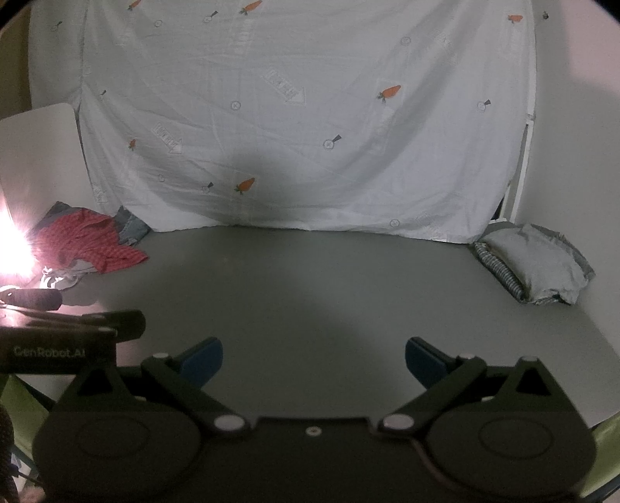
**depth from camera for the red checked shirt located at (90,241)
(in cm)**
I'd estimate 70.8 cm.

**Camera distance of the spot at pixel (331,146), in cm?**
Close to 72.5 cm.

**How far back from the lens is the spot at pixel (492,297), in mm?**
The depth is 584 mm.

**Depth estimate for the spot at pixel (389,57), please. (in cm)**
I'd estimate 59.0 cm.

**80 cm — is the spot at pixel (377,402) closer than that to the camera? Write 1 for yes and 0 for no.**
1

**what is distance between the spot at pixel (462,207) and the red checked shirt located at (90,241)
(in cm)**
Around 114.2 cm.

